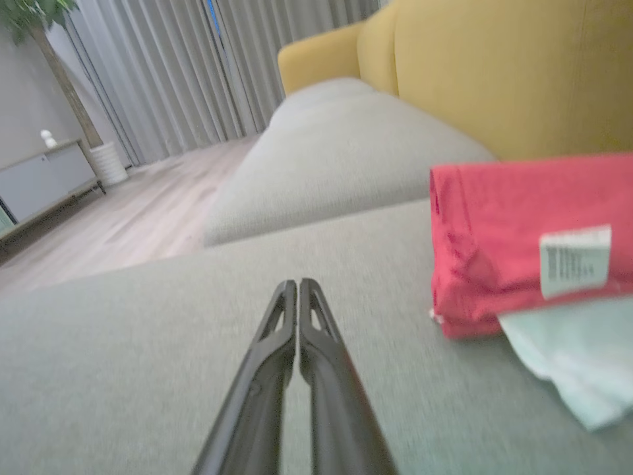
> Which of these is closer to the viewer: the spot at pixel 428,270 or the spot at pixel 525,417?
The spot at pixel 525,417
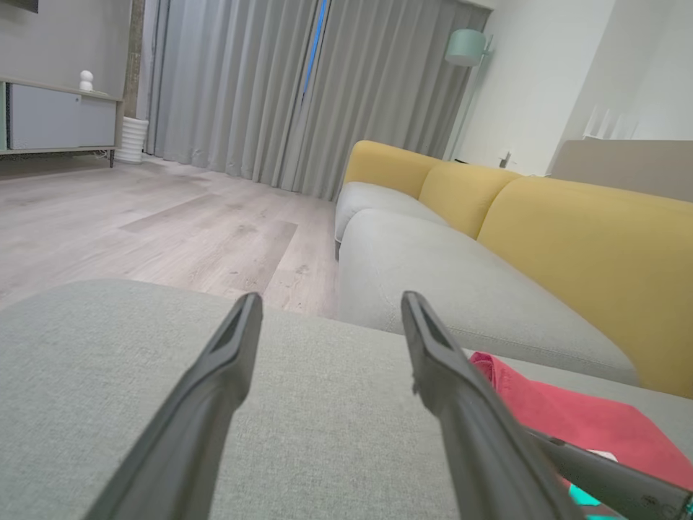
> Which of these is closer to the viewer: the yellow backrest near 624,266 or the garment near 559,423?
The garment
